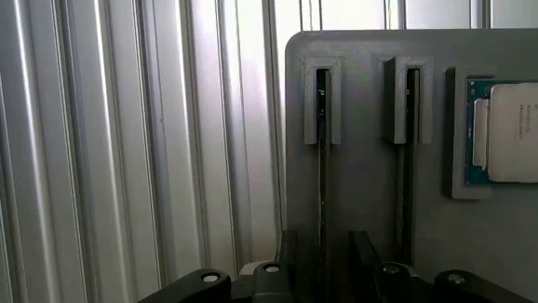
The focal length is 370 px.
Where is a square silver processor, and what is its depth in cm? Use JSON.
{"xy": [534, 116], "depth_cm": 15.3}
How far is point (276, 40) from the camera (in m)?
0.177
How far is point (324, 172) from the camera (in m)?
0.161
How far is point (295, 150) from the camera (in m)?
0.171
